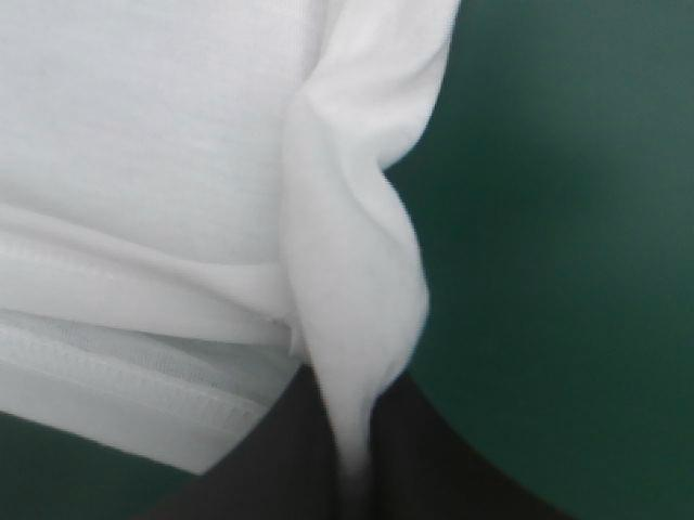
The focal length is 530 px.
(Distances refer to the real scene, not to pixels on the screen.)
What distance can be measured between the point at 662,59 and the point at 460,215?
6.3 cm

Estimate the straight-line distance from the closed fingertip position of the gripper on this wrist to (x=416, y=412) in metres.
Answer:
0.037

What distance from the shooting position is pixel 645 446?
0.174 m

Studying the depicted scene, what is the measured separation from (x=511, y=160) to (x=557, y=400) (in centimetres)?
8.1

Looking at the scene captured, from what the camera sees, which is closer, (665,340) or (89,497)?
(665,340)

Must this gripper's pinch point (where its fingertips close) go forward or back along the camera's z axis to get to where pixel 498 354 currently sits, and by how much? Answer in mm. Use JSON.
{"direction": "forward", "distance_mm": 50}

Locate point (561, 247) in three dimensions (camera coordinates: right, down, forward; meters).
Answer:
(0.062, 0.004, 0.155)

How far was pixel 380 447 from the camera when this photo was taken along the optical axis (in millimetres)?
78

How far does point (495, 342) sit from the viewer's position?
17.1cm

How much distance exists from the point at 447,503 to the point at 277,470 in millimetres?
22

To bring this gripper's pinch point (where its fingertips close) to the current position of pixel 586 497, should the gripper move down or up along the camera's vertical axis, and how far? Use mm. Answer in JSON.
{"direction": "down", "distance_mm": 58}

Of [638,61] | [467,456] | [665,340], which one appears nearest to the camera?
[467,456]

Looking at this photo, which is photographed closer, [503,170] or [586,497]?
[503,170]

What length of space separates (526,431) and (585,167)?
91 millimetres

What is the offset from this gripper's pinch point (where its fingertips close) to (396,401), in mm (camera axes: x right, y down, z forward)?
(7, -4, -32)

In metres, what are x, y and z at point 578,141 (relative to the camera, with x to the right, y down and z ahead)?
(0.062, -0.025, 0.144)

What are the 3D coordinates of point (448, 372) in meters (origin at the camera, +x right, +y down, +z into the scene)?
(0.034, 0.046, 0.178)

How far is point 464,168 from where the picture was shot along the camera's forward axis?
5.99 inches

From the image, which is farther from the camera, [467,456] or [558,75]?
[558,75]

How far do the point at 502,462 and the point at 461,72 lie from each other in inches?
5.20

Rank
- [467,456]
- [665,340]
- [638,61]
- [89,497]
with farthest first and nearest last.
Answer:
[89,497] > [665,340] > [638,61] > [467,456]

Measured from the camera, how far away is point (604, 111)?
0.460ft

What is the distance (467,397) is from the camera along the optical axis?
0.180 metres

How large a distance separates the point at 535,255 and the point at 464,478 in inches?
3.97

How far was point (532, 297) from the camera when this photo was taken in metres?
0.163

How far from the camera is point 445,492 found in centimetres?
6.5

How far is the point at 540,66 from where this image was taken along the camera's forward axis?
139 mm
